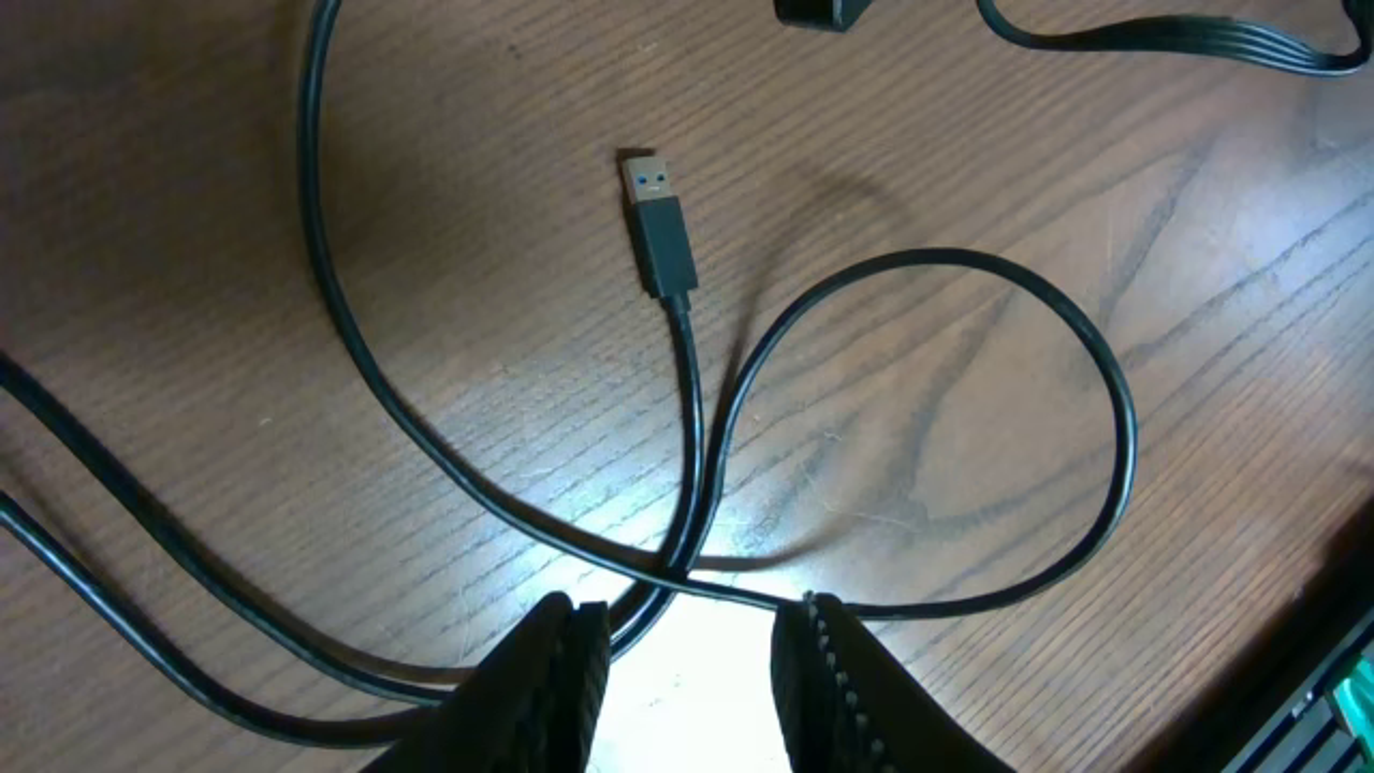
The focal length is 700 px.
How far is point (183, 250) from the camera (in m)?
0.167
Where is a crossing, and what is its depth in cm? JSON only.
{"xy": [675, 574], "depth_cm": 20.9}
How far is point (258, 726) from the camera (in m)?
0.178
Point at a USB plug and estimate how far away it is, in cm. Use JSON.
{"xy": [660, 222], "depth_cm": 19.7}
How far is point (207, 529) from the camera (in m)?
0.173
